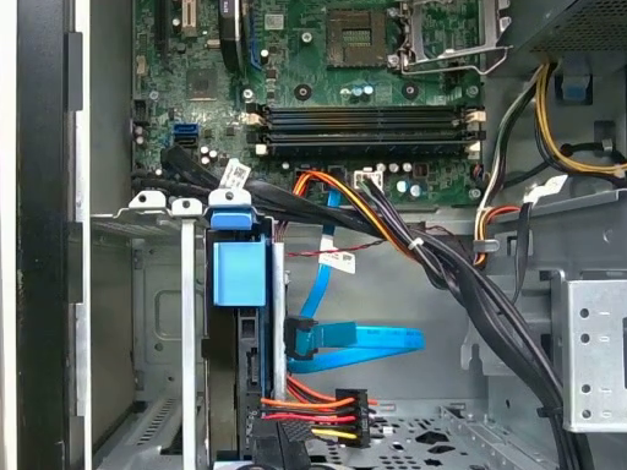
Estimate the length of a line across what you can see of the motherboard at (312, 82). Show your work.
Physical size ≈ 24.2 cm
Edges: (135, 82), (480, 82)
Apparent size = 480 − 135 = 345 px
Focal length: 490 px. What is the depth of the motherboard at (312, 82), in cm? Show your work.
Distance = focal length × physical size ÷ apparent size = 490 × 24.2 ÷ 345 = 34.4 cm
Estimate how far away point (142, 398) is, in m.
0.35
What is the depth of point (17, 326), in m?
0.18
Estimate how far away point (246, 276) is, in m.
0.20
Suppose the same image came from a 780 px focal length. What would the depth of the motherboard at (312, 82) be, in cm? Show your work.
Distance = focal length × physical size ÷ apparent size = 780 × 24.2 ÷ 345 = 54.7 cm
